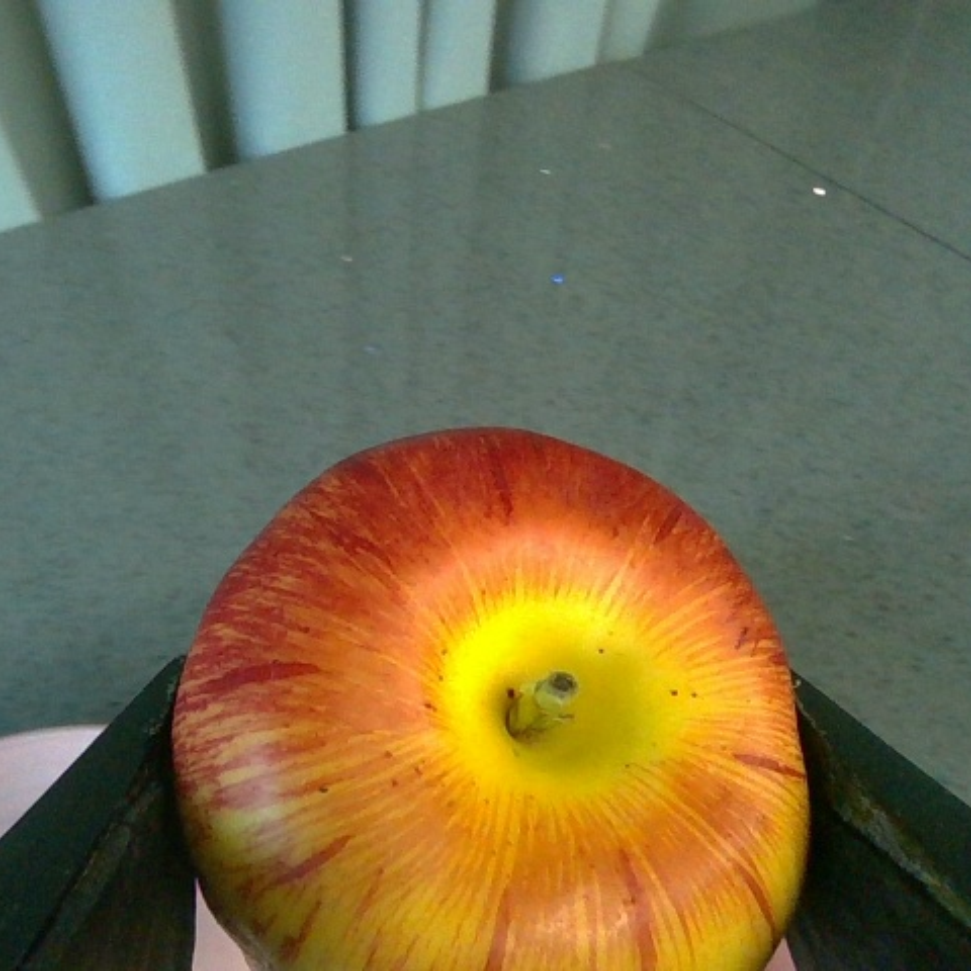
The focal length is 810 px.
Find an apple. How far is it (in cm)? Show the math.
Pixel: (486, 719)
Edge pixels: (177, 699), (793, 699)
Apparent size = 793 − 177 = 616 px
Actual size ≈ 6.0 cm
Depth = focal length × actual size / apparent size = 810 × 6.0 / 616 = 7.9 cm
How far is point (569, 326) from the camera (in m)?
0.411
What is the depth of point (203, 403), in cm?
37.0
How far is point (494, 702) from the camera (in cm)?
7.6
